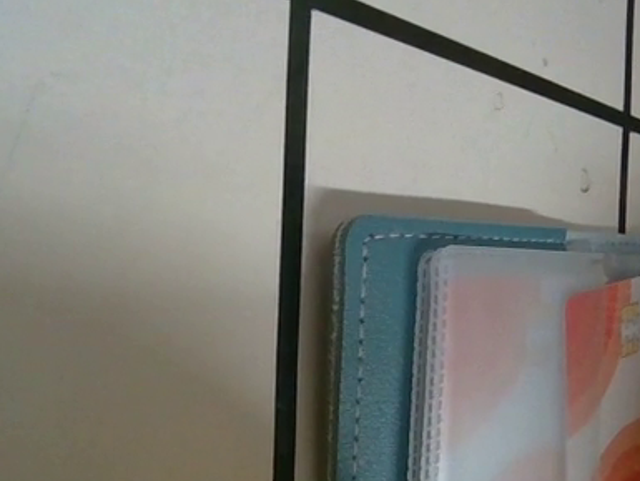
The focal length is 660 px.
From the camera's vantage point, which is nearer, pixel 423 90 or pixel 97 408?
pixel 97 408

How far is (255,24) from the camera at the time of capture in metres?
0.10

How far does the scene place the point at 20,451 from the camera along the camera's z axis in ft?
0.24

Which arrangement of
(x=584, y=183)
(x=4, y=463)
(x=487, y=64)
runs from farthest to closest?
(x=584, y=183)
(x=487, y=64)
(x=4, y=463)

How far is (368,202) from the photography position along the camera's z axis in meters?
0.11

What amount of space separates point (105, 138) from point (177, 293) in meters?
0.02

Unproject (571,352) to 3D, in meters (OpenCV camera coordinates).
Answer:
(0.050, 0.022, 0.125)

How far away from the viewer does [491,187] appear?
12.7cm

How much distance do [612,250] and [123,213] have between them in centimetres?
10.6

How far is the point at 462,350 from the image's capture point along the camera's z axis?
10.6 centimetres

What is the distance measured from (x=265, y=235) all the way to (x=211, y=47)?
0.03 metres

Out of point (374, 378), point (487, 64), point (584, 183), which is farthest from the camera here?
point (584, 183)

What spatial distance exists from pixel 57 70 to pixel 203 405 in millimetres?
45

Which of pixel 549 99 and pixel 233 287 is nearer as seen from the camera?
pixel 233 287

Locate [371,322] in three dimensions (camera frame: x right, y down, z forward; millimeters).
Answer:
(8, 12, 98)

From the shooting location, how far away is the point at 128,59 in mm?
83

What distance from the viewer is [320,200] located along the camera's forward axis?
101 mm

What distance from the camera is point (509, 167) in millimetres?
130

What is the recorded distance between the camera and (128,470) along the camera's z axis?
81mm

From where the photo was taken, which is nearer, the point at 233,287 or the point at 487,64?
the point at 233,287

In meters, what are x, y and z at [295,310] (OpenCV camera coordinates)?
(-0.004, 0.010, 0.098)

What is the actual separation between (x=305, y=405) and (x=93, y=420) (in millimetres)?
32
